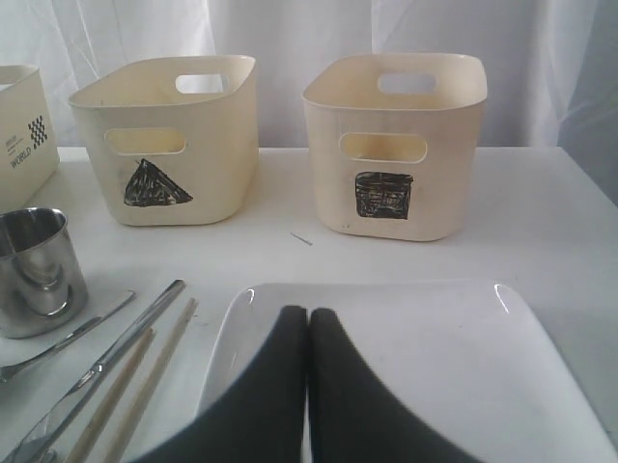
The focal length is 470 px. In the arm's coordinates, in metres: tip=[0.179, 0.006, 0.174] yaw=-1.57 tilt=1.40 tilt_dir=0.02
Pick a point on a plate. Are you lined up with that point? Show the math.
Plate: pixel (435, 358)
Going straight down, the gripper lands: below the image
Gap right in the image ≈ 0.083 m
Gap up in the image ≈ 0.171 m
Image right, in the arm's axes = (cos(yaw), sin(yaw)) = (cos(-1.57), sin(-1.57)) = (0.001, -1.000)
Image up, in the arm's axes = (-sin(yaw), cos(yaw)) = (1.000, 0.001)
Move = gap right × image right + gap up × image up = 0.083 × (0.001, -1.000) + 0.171 × (1.000, 0.001) = (0.171, -0.083) m
Goal = tip + move = (0.179, 0.006) + (0.171, -0.083) = (0.350, -0.077) m
Length of the move = √(0.171² + (-0.083)²) = 0.190 m
Lined up (within 0.02 m)? 0.190 ≥ 0.02, so no
